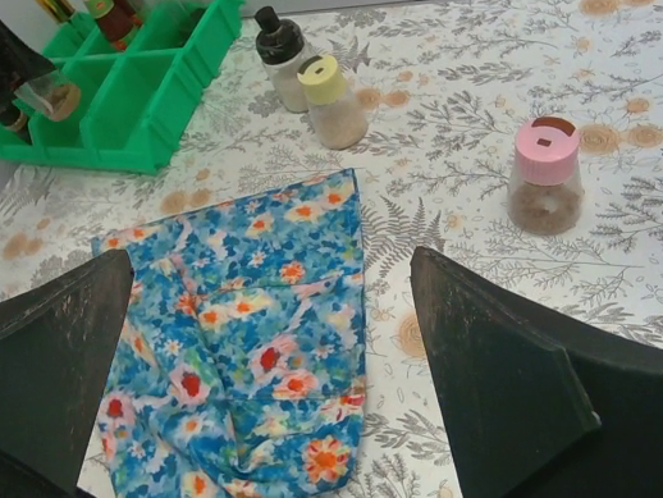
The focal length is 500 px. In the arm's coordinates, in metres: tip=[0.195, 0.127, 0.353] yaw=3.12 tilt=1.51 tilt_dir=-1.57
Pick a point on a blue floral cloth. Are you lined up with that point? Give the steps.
Blue floral cloth: pixel (236, 394)
Going straight down, the gripper lands at: (435, 453)
Offset right in the picture ~ -0.176 m
Offset up in the picture ~ 0.061 m
Picture right, in the arm's axes = (cos(yaw), sin(yaw)) = (cos(3.12), sin(3.12)) = (-1.000, 0.022)
Picture up, in the arm's axes = (-sin(yaw), cos(yaw)) = (-0.022, -1.000)
Move = offset right * picture right + offset up * picture up = -0.176 * (-1.000, 0.022) + 0.061 * (-0.022, -1.000) = (0.175, -0.065) m
Goal = tip + move = (0.195, 0.127) + (0.175, -0.065) = (0.370, 0.062) m
Length of the move = sqrt(0.175**2 + (-0.065)**2) = 0.187 m
Lined up (within 0.02 m)? 0.187 >= 0.02, so no
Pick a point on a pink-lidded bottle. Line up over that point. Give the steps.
Pink-lidded bottle: pixel (545, 191)
Going straight down, the gripper lands at: (435, 453)
Offset right in the picture ~ 0.132 m
Offset up in the picture ~ 0.181 m
Picture right, in the arm's axes = (cos(yaw), sin(yaw)) = (cos(3.12), sin(3.12)) = (-1.000, 0.022)
Picture up, in the arm's axes = (-sin(yaw), cos(yaw)) = (-0.022, -1.000)
Move = offset right * picture right + offset up * picture up = 0.132 * (-1.000, 0.022) + 0.181 * (-0.022, -1.000) = (-0.136, -0.178) m
Goal = tip + move = (0.195, 0.127) + (-0.136, -0.178) = (0.059, -0.051) m
Length of the move = sqrt((-0.136)**2 + (-0.178)**2) = 0.224 m
Lined up to begin with (within 0.02 m)? 0.224 >= 0.02, so no
